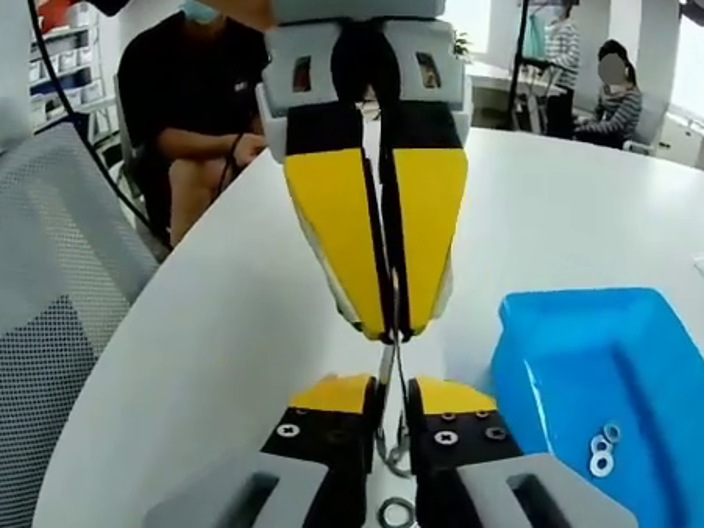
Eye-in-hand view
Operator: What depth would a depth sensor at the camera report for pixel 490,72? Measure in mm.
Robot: 1903
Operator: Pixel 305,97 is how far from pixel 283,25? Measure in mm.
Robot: 57
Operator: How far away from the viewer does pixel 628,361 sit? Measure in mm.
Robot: 157
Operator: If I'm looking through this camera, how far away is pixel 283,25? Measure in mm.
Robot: 115
